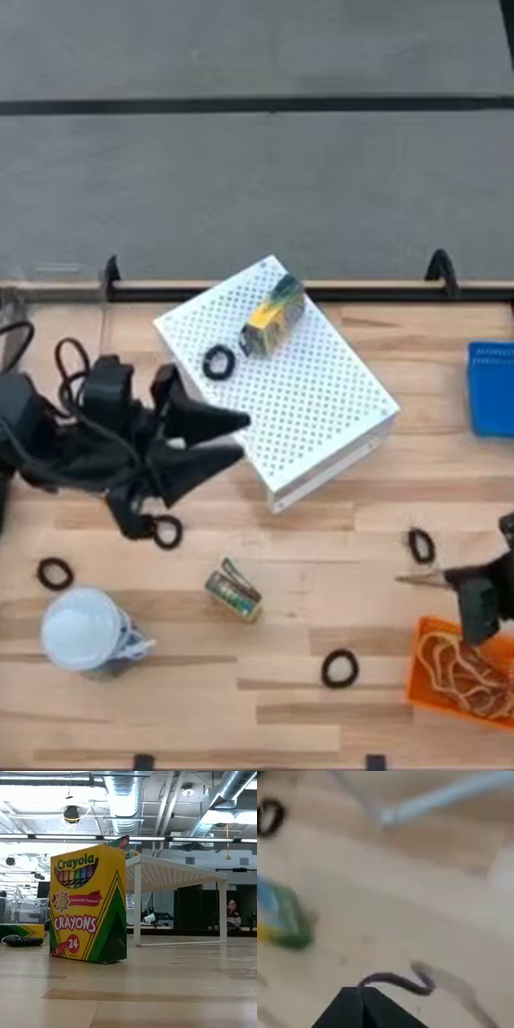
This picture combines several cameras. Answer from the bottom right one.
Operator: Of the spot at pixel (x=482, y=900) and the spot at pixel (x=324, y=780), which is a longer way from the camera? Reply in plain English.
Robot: The spot at pixel (x=324, y=780) is deeper.
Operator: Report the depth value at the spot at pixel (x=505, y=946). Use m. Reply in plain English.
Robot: Its depth is about 0.354 metres.
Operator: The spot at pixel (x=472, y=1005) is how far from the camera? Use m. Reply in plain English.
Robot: Approximately 0.348 metres.
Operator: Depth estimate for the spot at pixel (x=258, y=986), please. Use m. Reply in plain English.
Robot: Maybe 0.439 metres.
